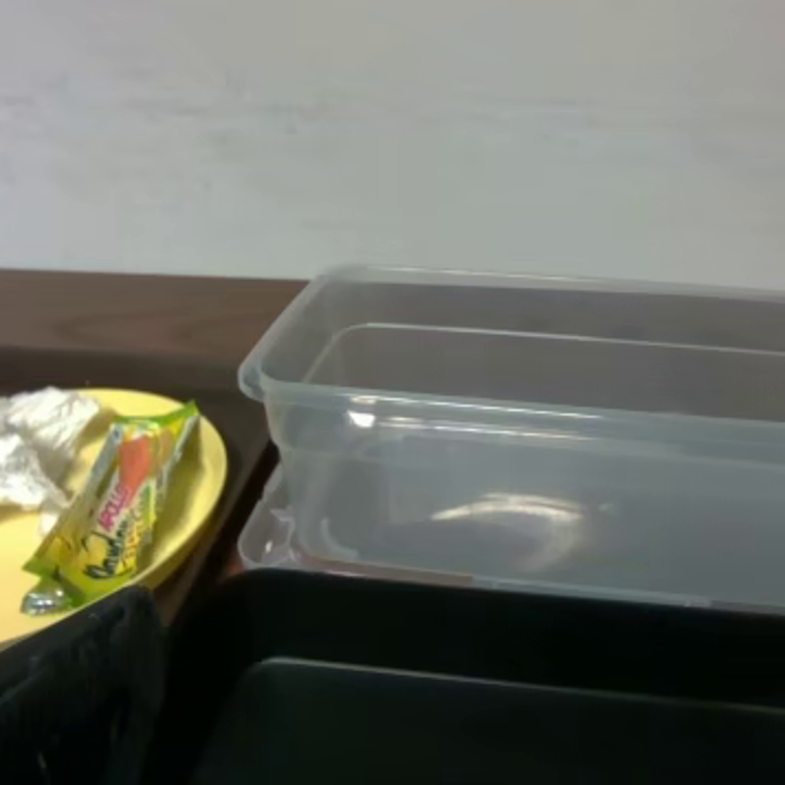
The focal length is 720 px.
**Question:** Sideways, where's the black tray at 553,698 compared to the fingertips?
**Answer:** Right 19 millimeters.

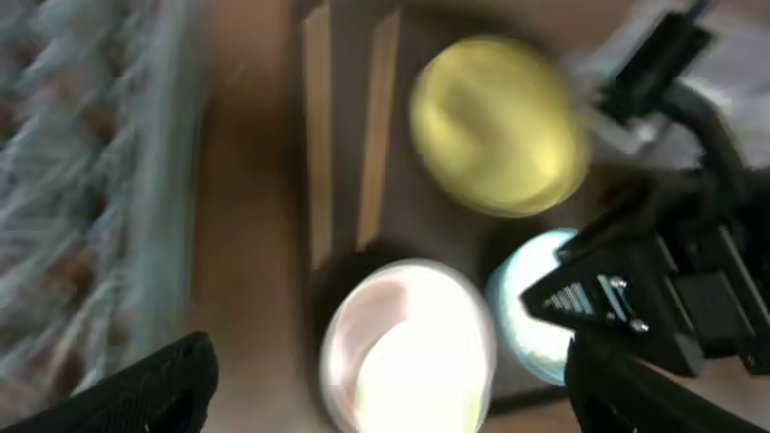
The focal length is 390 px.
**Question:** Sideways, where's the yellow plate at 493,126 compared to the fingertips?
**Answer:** Right 108 millimeters.

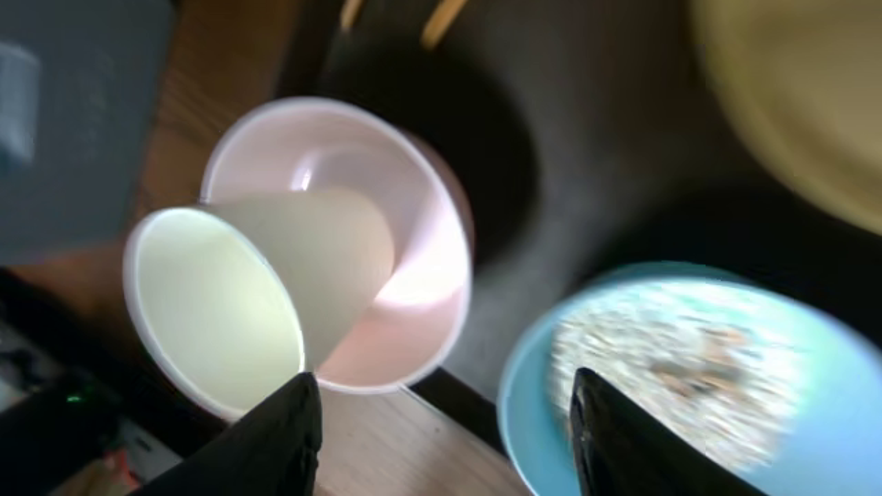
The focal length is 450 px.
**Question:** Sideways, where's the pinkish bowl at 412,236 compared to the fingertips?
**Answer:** Left 12 millimeters.

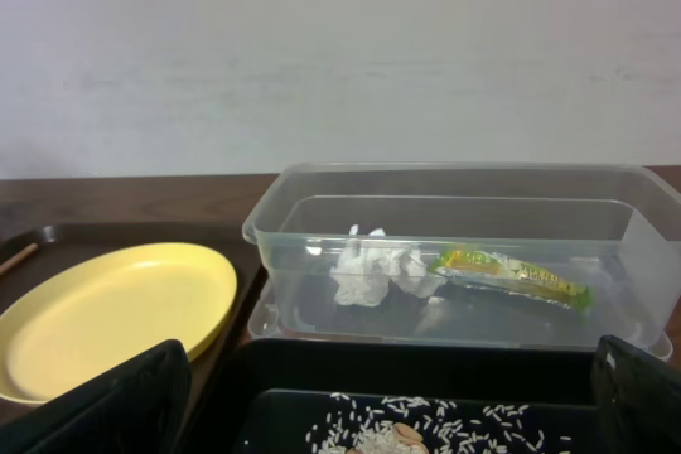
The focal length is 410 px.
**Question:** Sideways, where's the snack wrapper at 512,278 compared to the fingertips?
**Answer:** Right 89 millimeters.

